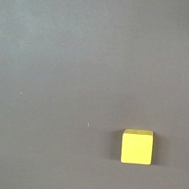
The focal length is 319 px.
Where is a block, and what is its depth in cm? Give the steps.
Location: (138, 148)
Endpoints: (120, 145), (153, 147)
Apparent span = √((153 - 120)² + (147 - 145)²) = 33 px
Real span ≈ 5.3 cm
Depth = focal length · real span / apparent span = 319 · 5.3 / 33 = 51.2 cm
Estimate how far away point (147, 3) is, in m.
0.529
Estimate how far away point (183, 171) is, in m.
0.576
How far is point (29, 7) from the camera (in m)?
0.539
